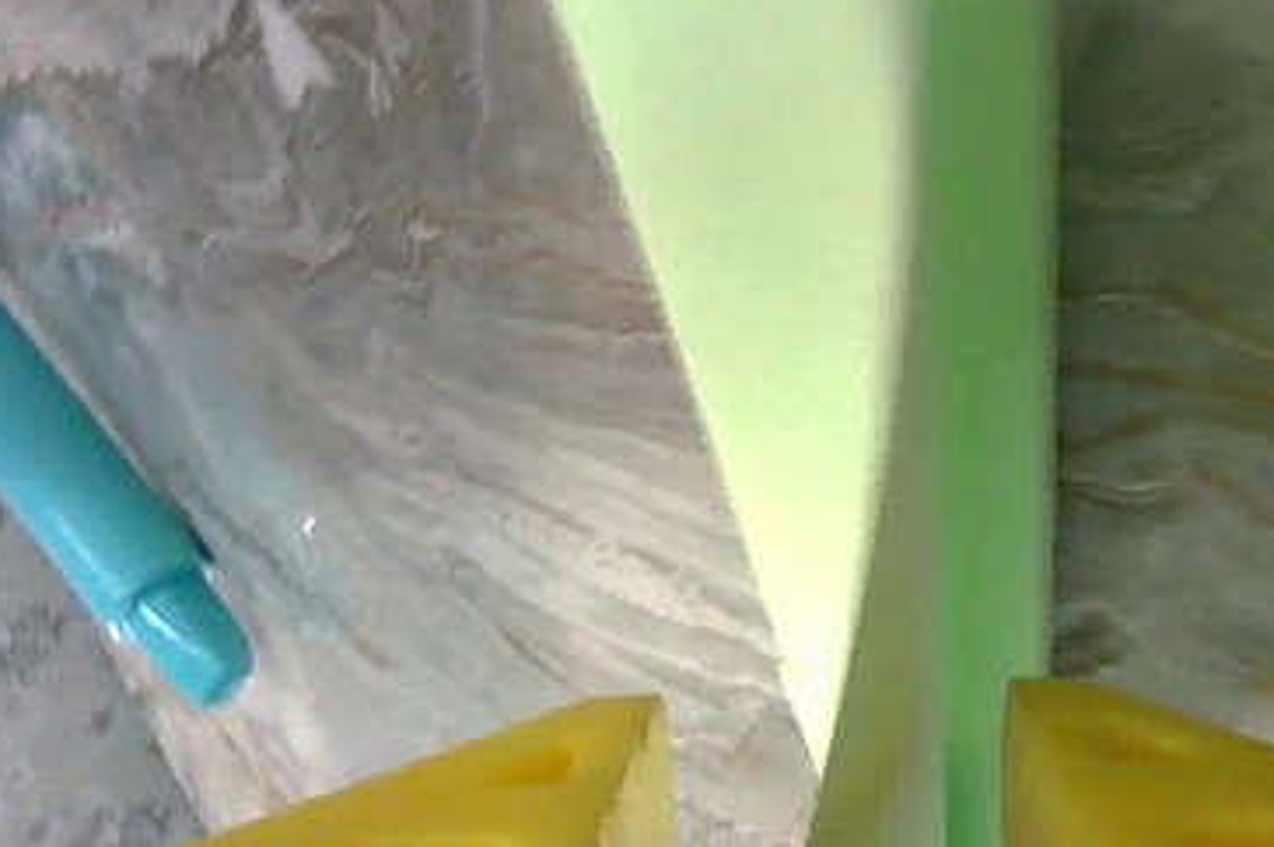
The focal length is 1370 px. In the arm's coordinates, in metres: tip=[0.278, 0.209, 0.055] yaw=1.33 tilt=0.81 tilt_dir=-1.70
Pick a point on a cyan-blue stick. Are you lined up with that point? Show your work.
Cyan-blue stick: at (15, 428)
Spot straight below the gripper: (1177, 473)
Error right in the picture ≈ -0.361 m
Error up in the picture ≈ -0.173 m (measured parallel to the ground, though from here the point appears above the landing spot)
Picture right, in the arm's axes = (cos(yaw), sin(yaw)) = (cos(1.33), sin(1.33)) = (0.238, 0.971)
Picture up, in the arm's axes = (-sin(yaw), cos(yaw)) = (-0.971, 0.238)
Move = error right × picture right + error up × picture up = -0.361 × (0.238, 0.971) + (-0.173) × (-0.971, 0.238) = (0.082, -0.392) m
Goal = tip + move = (0.278, 0.209) + (0.082, -0.392) = (0.360, -0.183) m
Length of the move = √(0.082² + (-0.392)²) = 0.400 m
Lined up (within 0.02 m)? 0.400 ≥ 0.02, so no
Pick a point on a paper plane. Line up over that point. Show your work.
Paper plane: at (785, 166)
Spot straight below the gripper: (1177, 473)
Error right in the picture ≈ -0.043 m
Error up in the picture ≈ 0.016 m
Picture right, in the arm's axes = (cos(yaw), sin(yaw)) = (cos(1.33), sin(1.33)) = (0.238, 0.971)
Picture up, in the arm's axes = (-sin(yaw), cos(yaw)) = (-0.971, 0.238)
Move = error right × picture right + error up × picture up = -0.043 × (0.238, 0.971) + 0.016 × (-0.971, 0.238) = (-0.026, -0.038) m
Goal = tip + move = (0.278, 0.209) + (-0.026, -0.038) = (0.252, 0.171) m
Length of the move = √((-0.026)² + (-0.038)²) = 0.046 m
Lined up to begin with (within 0.02 m)? 0.046 ≥ 0.02, so no
